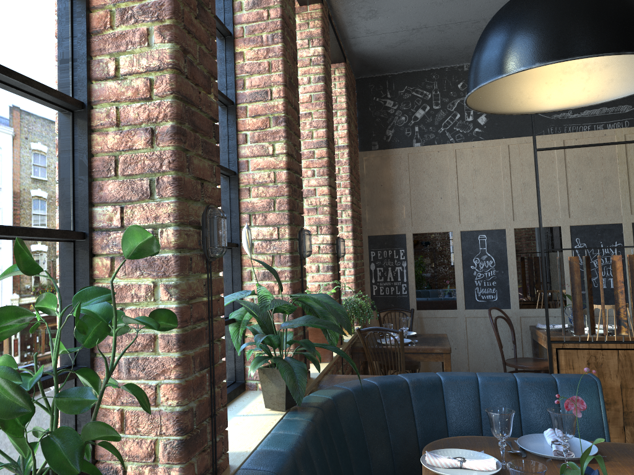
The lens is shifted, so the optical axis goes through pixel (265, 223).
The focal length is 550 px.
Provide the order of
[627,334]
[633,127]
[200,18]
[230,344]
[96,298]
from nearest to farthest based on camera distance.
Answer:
1. [96,298]
2. [200,18]
3. [230,344]
4. [627,334]
5. [633,127]

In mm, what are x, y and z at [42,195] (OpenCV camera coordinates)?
(-533, -66, 1305)

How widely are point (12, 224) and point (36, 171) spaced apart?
155 millimetres

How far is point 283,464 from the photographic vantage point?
5.26 feet

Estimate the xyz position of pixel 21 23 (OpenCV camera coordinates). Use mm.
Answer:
(-567, -466, 1269)

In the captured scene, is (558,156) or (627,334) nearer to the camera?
(627,334)

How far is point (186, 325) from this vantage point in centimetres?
136

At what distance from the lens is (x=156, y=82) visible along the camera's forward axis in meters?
1.40

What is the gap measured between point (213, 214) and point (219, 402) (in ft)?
1.76

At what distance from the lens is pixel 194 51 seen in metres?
1.51

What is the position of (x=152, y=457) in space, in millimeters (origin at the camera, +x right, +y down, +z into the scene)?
(-274, 575, 1335)

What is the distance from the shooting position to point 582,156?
5113mm

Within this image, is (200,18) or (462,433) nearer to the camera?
(200,18)

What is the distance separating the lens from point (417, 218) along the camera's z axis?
5.49 meters

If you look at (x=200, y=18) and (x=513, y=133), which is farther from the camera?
(x=513, y=133)

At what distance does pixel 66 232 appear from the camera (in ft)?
4.38

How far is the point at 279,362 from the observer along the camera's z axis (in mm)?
2058

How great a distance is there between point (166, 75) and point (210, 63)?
0.27m

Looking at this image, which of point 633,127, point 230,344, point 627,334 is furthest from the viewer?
point 633,127

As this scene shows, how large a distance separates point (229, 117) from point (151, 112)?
126 centimetres

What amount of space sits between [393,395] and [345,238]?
2.40 m

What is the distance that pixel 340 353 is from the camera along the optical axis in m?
2.20

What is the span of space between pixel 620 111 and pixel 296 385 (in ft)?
15.5
